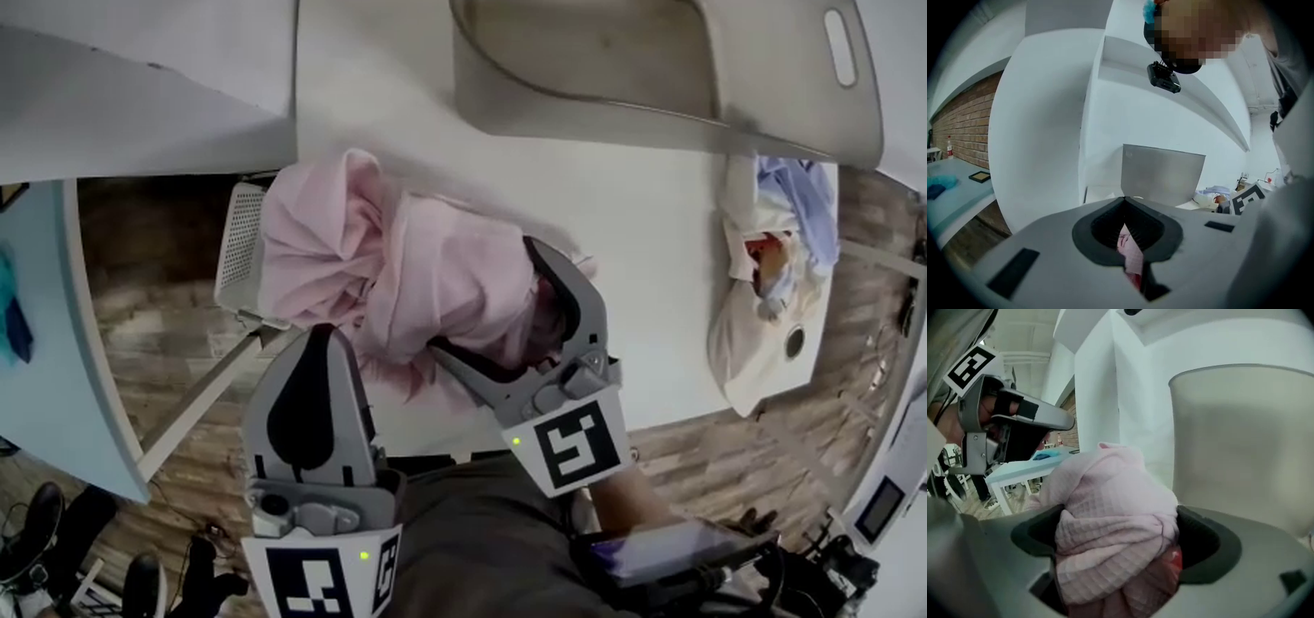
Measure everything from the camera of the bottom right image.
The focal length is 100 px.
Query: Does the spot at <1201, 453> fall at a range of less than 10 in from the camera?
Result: yes
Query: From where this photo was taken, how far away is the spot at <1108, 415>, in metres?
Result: 0.34
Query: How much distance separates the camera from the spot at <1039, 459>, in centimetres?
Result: 66
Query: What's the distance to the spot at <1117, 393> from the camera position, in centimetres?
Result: 28
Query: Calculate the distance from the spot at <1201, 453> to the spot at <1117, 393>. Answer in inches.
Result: 11
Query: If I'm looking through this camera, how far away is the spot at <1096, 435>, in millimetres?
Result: 437
